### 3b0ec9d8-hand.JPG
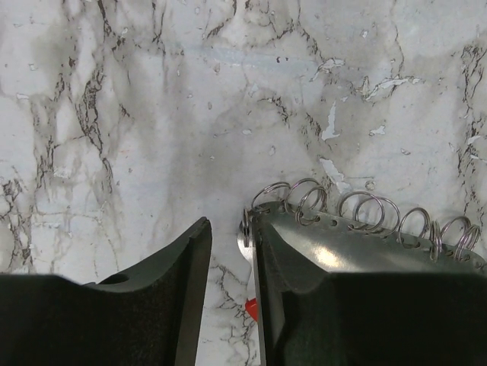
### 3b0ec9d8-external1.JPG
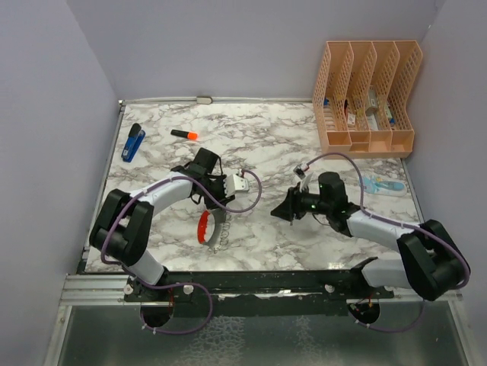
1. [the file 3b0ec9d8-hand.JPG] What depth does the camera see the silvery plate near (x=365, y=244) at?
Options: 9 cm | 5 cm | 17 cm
17 cm
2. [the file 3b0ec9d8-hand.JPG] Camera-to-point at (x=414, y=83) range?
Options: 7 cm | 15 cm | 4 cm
15 cm
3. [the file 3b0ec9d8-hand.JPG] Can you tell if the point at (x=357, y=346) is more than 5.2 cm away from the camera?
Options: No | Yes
No
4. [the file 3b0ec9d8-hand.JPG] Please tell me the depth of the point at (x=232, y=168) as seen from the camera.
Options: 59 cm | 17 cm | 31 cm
17 cm
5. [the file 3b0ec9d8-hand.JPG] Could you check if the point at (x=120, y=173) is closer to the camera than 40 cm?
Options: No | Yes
Yes
